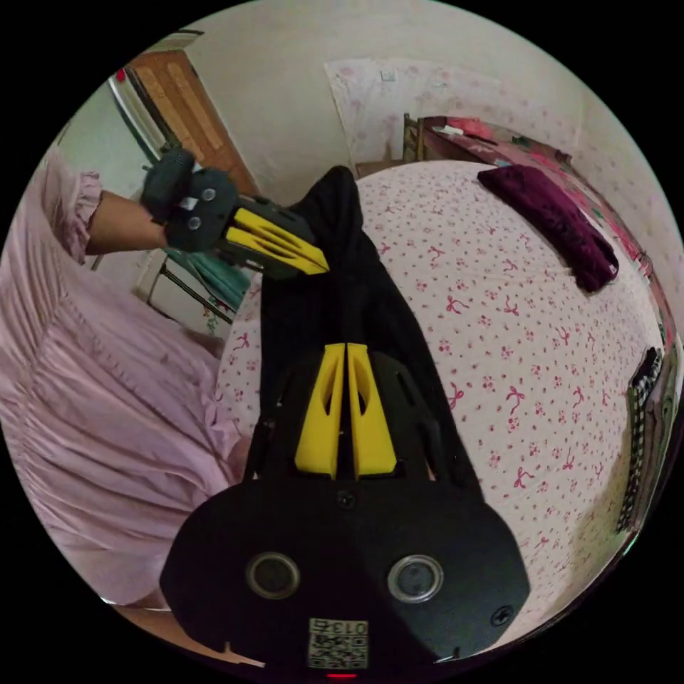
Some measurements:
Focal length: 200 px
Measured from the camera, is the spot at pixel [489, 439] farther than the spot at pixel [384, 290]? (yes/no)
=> No.
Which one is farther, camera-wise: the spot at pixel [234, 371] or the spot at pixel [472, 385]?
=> spot at pixel [234, 371]
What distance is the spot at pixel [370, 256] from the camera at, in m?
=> 0.347
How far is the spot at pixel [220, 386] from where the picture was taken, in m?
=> 0.332
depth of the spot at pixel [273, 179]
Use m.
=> 1.624
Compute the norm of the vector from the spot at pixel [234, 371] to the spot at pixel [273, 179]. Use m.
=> 2.269
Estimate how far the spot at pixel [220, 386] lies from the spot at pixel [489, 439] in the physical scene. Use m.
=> 0.449
